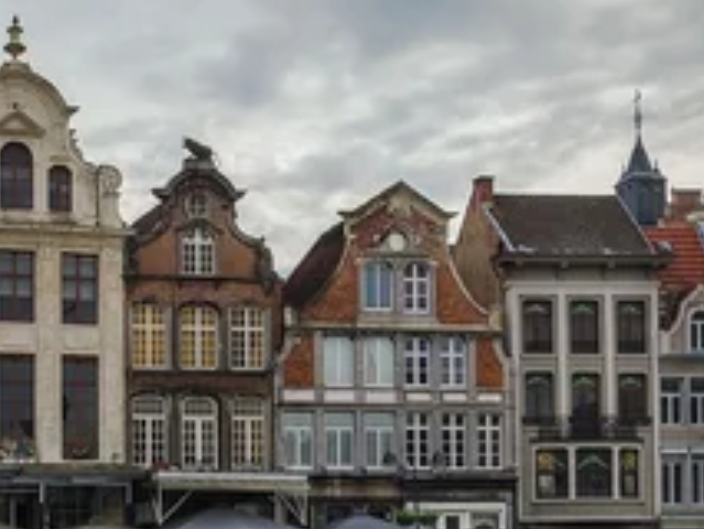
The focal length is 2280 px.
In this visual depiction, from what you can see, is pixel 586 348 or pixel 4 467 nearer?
pixel 4 467

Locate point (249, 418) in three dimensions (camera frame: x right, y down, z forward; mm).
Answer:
(-2863, 4306, 63917)

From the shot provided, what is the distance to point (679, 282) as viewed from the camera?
7459 centimetres

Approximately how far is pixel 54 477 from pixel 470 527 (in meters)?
13.2

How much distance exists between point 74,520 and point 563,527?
16.4 metres

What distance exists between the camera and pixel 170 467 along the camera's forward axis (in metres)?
62.0

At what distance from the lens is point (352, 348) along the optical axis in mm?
65787

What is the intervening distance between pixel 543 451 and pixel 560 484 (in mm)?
1122

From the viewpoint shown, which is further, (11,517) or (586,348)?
(586,348)

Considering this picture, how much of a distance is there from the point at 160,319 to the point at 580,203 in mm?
16283

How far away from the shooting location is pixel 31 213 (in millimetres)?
60946

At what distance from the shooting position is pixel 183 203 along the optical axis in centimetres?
6339

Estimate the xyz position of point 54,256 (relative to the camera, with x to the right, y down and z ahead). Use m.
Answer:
(-8.01, -0.22, 61.18)

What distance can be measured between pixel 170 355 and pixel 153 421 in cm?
190

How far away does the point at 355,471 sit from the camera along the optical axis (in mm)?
65133

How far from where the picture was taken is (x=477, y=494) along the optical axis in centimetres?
6697

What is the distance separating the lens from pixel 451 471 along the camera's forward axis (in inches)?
2626

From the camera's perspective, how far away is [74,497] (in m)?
60.6

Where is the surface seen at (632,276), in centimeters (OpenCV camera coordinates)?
(854, 35, 7111)

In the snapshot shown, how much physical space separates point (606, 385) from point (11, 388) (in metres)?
19.5
